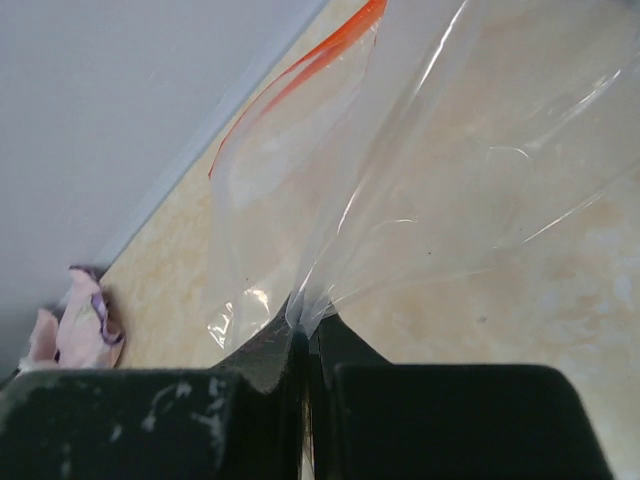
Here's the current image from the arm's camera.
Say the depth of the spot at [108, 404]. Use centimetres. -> Approx. 3.2cm.
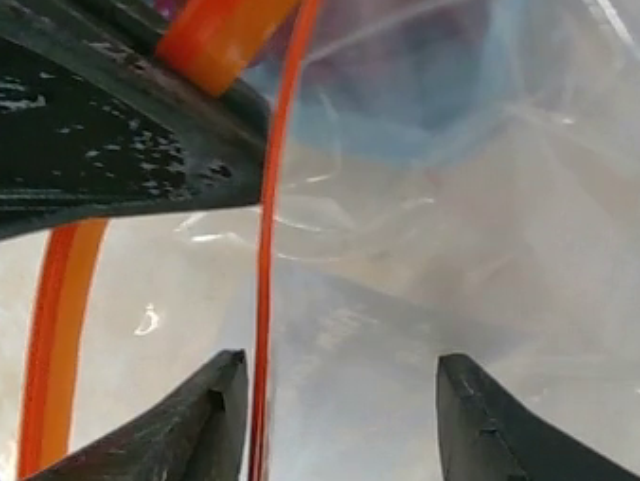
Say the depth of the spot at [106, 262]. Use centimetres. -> Approx. 31.4cm.
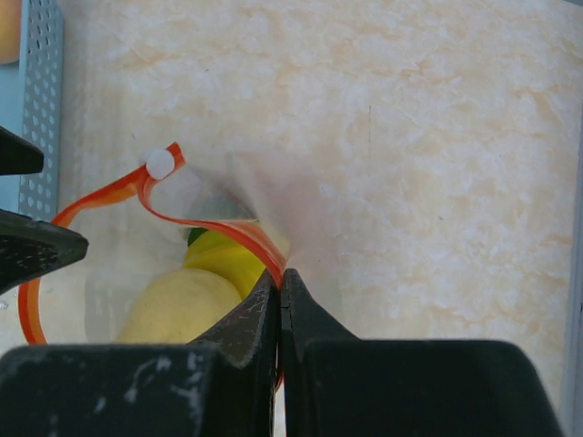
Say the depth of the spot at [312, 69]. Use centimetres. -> Approx. 43.3cm.
